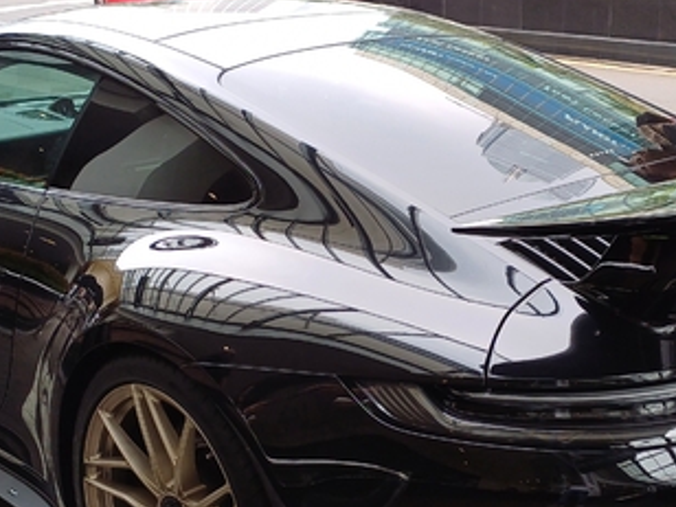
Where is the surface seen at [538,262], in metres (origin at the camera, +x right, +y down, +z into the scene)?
(0.38, 0.02, 2.49)

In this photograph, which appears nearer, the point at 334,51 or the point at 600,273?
the point at 600,273

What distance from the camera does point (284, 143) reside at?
9.63 feet

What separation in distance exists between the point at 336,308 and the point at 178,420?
0.49m

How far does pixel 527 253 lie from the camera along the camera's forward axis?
2516 millimetres

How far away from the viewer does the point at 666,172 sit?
9.90ft

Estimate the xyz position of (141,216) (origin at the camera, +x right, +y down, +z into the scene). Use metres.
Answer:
(-0.45, -0.09, 3.08)

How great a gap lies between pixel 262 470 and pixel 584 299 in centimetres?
70

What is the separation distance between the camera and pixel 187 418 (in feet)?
8.89

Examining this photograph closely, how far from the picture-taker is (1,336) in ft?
11.1

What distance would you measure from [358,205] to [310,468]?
59 centimetres

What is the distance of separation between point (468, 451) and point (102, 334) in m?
1.00

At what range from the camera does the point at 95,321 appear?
2933mm

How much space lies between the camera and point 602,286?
2.37 meters

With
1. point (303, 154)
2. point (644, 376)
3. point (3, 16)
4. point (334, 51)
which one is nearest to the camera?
point (644, 376)

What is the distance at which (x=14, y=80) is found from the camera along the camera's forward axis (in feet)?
12.7

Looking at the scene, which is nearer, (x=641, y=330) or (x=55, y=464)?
(x=641, y=330)

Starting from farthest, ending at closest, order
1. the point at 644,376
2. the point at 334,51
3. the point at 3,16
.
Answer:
the point at 3,16 → the point at 334,51 → the point at 644,376

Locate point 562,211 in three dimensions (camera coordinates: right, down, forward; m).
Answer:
(0.39, -0.07, 2.31)

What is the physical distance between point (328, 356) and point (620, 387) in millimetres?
548

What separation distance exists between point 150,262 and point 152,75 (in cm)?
58

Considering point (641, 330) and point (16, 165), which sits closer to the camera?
point (641, 330)

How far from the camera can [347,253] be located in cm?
266
